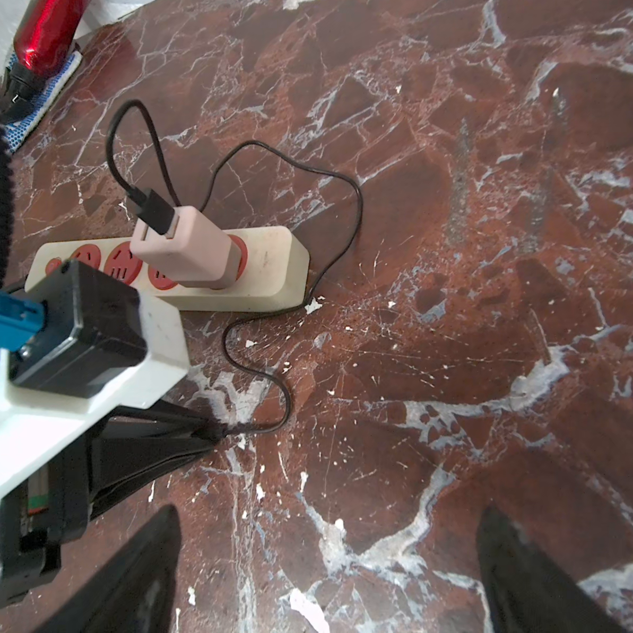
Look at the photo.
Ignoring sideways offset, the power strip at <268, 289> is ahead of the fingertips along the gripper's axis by 14.0 cm.
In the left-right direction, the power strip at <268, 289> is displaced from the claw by 3.7 cm to the left.
